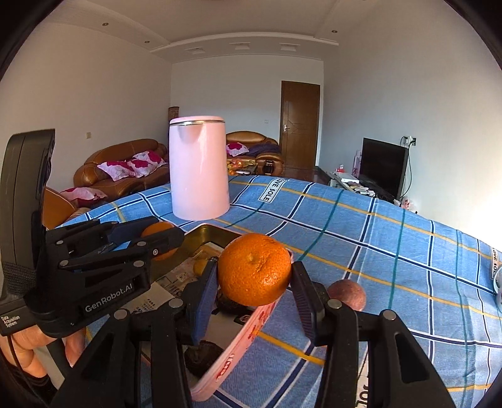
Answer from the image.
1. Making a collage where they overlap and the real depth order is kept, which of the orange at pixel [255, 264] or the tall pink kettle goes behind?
The tall pink kettle.
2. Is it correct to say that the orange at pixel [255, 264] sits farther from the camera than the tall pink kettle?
No.
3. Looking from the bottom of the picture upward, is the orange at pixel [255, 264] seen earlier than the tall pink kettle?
Yes.
